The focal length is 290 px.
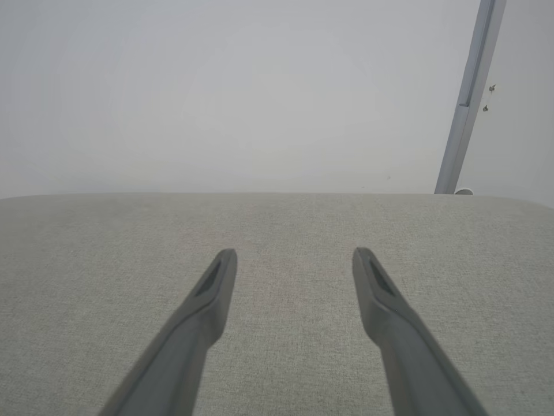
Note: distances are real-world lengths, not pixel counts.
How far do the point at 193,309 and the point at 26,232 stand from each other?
0.496m

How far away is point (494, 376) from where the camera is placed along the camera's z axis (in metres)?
0.198

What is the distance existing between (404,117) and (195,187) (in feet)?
1.543

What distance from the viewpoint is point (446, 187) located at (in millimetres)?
650

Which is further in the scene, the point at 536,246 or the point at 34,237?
the point at 34,237

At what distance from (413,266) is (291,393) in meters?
0.177

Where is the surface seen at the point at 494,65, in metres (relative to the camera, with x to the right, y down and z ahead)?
(0.422, -0.277, 0.523)

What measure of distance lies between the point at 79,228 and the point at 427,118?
0.623m

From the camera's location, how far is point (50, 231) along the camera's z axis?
16.71 inches

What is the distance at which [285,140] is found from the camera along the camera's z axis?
1.941 feet

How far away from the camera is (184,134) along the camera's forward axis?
609mm

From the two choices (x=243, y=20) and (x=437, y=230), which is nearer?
(x=437, y=230)

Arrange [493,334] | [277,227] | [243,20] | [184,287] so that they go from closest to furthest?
1. [493,334]
2. [184,287]
3. [277,227]
4. [243,20]

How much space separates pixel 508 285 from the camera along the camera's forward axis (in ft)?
0.877

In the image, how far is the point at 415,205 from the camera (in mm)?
404

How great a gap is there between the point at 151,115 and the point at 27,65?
0.257 meters

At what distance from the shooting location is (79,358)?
0.810 ft

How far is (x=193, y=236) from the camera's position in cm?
37.1

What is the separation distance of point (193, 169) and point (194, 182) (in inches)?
1.25

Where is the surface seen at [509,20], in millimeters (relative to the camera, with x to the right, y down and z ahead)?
(422, -340, 480)

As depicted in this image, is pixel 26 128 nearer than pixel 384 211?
No

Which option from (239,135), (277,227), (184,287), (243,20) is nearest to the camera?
(184,287)

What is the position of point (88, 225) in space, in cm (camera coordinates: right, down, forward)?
(-27.6, 2.6, 42.5)
